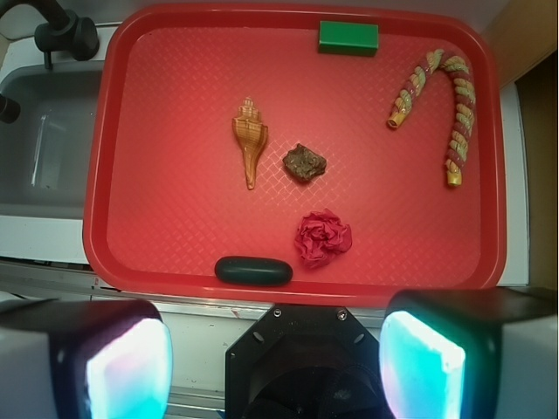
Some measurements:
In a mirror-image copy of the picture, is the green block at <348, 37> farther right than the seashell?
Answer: No.
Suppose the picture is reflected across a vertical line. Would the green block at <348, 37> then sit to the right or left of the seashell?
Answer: Left.
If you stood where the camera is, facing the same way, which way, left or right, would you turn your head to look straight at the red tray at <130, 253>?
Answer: Left.
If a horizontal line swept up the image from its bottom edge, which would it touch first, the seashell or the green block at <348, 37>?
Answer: The seashell.
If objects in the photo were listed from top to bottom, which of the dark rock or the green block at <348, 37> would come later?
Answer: The dark rock.
